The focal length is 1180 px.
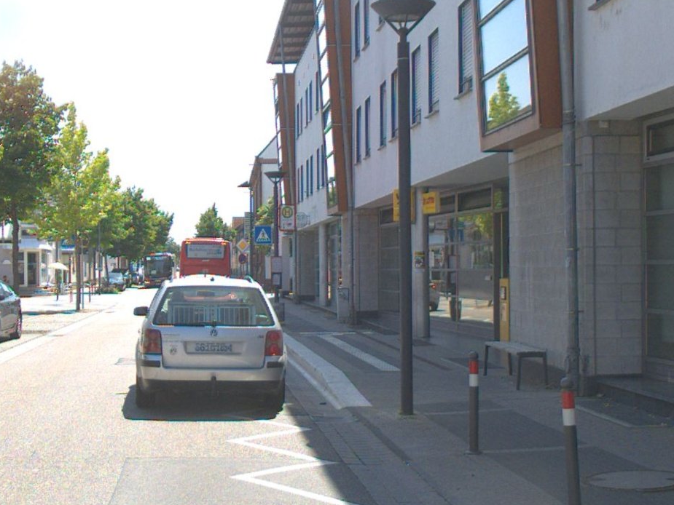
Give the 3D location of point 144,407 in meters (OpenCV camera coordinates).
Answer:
(-2.16, 1.66, 13.06)

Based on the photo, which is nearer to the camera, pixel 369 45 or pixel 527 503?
pixel 527 503

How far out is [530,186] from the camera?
1620 centimetres

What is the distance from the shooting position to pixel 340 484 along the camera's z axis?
8.89 meters

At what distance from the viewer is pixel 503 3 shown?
15.3 metres

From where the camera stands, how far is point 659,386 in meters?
12.7

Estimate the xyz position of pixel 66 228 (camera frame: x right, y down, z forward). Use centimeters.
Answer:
(-1127, -95, 4829)

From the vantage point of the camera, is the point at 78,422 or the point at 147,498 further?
the point at 78,422

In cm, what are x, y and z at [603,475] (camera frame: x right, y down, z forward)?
(192, 154, 872)

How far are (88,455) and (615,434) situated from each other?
15.3 ft

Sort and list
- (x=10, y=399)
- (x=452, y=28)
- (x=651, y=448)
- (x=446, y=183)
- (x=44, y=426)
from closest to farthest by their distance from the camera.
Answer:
(x=651, y=448) → (x=44, y=426) → (x=10, y=399) → (x=452, y=28) → (x=446, y=183)

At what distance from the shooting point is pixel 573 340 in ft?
45.5

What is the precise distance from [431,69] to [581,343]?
32.7 feet

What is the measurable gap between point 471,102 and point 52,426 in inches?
404

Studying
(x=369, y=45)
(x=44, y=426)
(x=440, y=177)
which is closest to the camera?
(x=44, y=426)

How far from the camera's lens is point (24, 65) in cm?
3192

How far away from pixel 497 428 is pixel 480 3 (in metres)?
7.11

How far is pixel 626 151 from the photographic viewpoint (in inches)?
546

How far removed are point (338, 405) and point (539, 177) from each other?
4074 millimetres

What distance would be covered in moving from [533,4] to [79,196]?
37.2m

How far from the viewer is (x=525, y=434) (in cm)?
1100

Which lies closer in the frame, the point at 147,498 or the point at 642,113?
the point at 147,498

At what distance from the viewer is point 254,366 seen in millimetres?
12554
